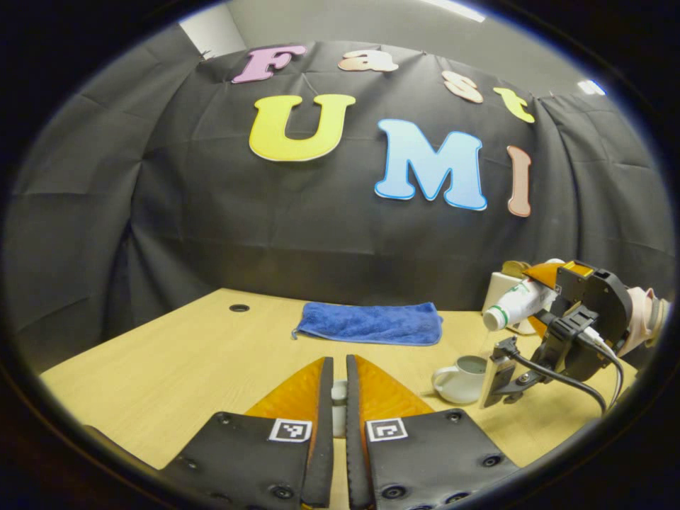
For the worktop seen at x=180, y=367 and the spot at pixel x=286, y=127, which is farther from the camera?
The spot at pixel x=286, y=127
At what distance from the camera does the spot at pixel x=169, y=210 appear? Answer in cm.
59.7 centimetres
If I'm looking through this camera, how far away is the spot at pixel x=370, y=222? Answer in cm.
68.5 centimetres
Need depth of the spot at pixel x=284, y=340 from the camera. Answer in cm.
44.1 centimetres
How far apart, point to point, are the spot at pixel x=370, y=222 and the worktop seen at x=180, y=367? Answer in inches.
25.1 inches
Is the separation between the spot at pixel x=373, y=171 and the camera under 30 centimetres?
No
